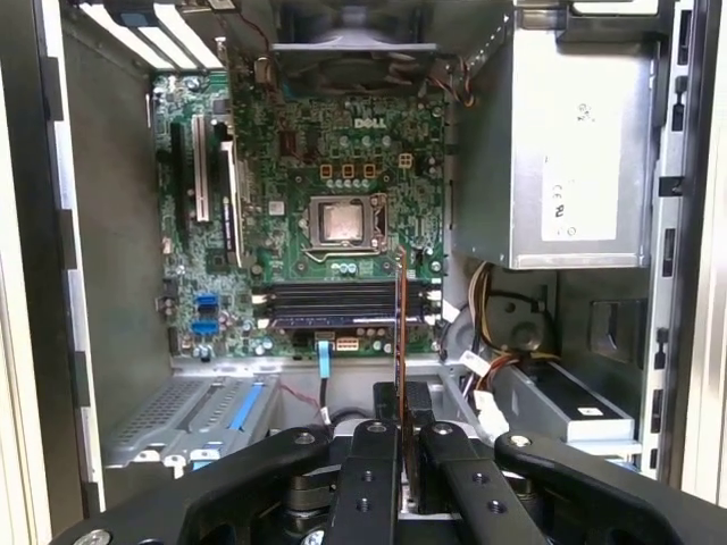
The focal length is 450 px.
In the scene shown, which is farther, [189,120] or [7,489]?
[189,120]

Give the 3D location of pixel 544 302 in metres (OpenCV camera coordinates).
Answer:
(0.167, 0.023, 0.414)

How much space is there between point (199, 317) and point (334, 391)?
0.465 ft

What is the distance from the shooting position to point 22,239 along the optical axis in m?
0.232

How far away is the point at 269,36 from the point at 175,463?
26.7cm

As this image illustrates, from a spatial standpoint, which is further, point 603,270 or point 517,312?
point 517,312

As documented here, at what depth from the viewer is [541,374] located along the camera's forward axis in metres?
0.350

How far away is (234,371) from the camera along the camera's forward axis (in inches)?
16.24

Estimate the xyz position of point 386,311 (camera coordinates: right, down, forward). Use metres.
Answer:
(0.020, 0.030, 0.391)

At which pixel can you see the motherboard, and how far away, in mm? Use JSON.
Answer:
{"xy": [285, 159], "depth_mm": 384}

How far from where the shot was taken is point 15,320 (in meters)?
0.234

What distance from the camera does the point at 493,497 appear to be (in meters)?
0.085

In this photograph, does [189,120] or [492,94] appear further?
[189,120]

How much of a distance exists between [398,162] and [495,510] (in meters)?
0.334

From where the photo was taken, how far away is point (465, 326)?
1.367 feet

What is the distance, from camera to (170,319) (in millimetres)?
396

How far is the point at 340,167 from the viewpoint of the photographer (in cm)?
38.5

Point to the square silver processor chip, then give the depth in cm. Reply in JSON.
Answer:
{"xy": [342, 221], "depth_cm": 38.6}

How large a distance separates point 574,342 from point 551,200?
0.173 m
